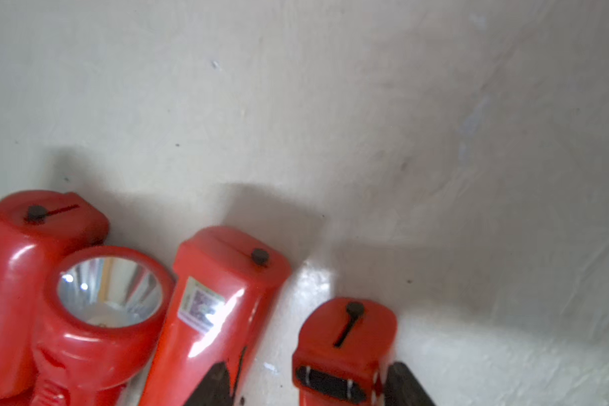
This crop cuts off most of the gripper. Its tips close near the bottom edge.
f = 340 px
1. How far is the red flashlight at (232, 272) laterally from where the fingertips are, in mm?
25 millimetres to the left.
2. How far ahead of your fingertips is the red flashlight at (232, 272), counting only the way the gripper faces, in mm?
Around 24 millimetres.
